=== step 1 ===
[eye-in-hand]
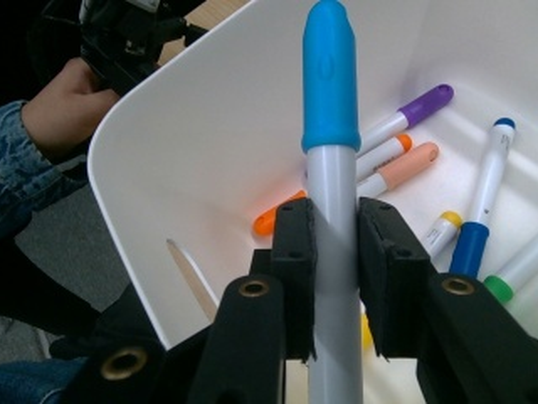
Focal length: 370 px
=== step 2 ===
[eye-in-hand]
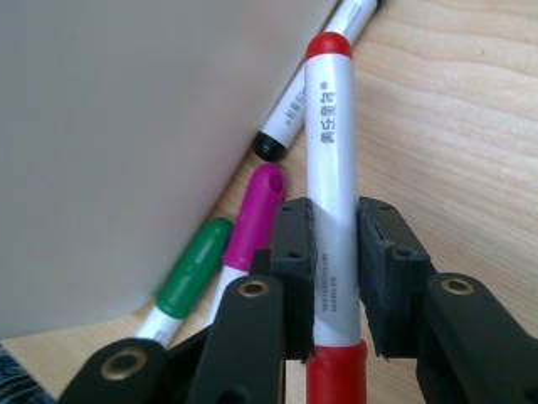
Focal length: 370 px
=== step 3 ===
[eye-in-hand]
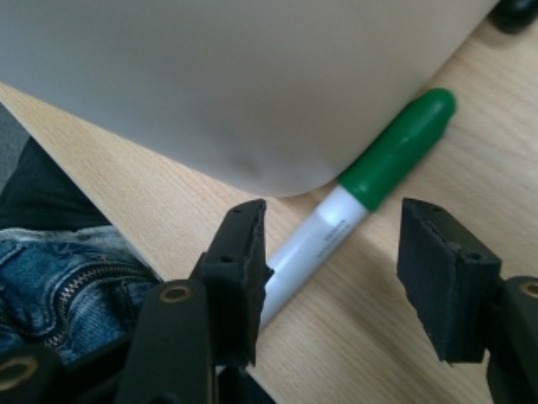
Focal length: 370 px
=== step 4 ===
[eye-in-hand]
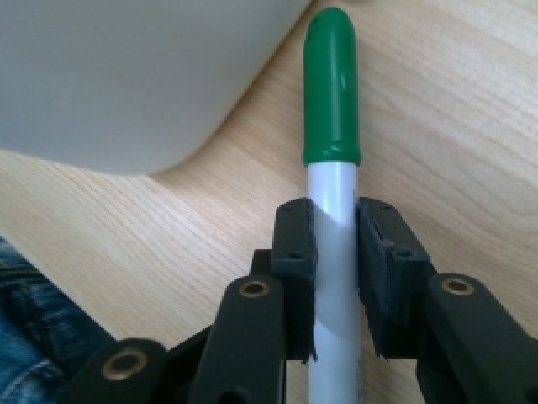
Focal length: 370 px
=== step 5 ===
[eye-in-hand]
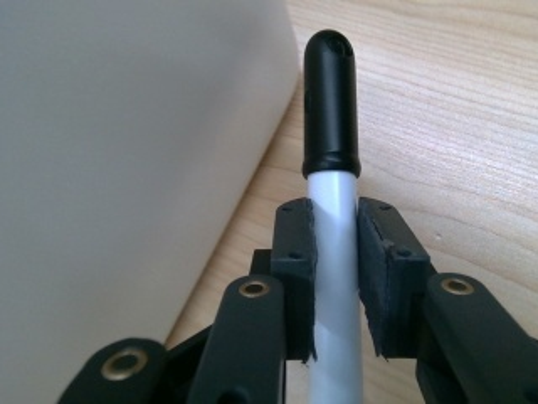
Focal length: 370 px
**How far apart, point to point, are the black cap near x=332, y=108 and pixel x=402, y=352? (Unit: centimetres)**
6.0

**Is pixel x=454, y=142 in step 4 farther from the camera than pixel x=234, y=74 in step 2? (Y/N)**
N.

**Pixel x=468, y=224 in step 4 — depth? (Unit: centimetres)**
10.7

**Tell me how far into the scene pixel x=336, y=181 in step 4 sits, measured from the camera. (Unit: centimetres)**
9.0

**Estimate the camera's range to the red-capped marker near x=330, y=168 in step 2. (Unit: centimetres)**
9.4

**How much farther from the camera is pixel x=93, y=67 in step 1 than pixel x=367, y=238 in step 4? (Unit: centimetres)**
22.9

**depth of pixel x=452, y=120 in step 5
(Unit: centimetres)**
14.8

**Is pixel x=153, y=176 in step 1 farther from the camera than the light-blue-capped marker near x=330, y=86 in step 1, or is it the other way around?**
pixel x=153, y=176 in step 1

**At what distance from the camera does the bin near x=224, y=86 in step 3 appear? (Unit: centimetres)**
6.8

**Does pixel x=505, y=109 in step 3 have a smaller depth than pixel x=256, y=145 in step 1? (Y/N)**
Y.

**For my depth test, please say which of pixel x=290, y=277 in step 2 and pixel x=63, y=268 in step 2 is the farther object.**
pixel x=63, y=268 in step 2

